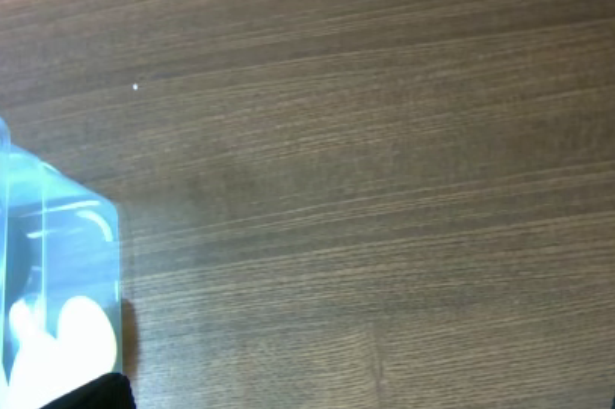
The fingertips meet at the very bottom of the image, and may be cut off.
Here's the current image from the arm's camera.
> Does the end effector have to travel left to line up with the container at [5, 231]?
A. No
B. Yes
B
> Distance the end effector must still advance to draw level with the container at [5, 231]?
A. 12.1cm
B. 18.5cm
B
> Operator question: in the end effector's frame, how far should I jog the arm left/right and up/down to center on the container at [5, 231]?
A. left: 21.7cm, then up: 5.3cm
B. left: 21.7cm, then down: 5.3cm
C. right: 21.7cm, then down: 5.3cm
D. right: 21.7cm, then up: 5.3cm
B
